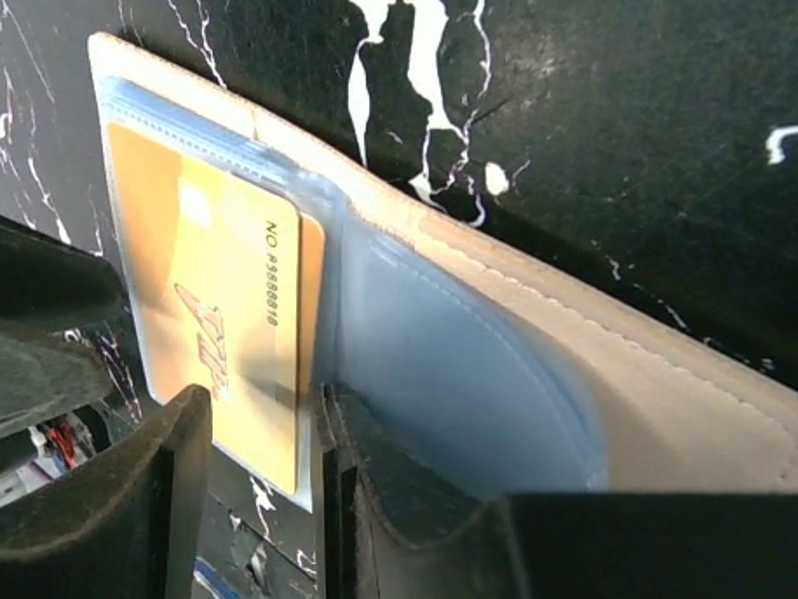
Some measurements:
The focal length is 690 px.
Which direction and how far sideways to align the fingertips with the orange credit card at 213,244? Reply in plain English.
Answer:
The lateral shift required before the jaws line up with the orange credit card at 213,244 is 0.009m to the left.
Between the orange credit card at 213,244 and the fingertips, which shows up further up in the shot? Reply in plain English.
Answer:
In the shot, the orange credit card at 213,244 appears further up.
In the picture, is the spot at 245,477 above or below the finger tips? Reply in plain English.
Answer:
The spot at 245,477 appears below the finger tips in the picture.
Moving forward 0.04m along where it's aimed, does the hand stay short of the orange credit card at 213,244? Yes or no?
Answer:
no
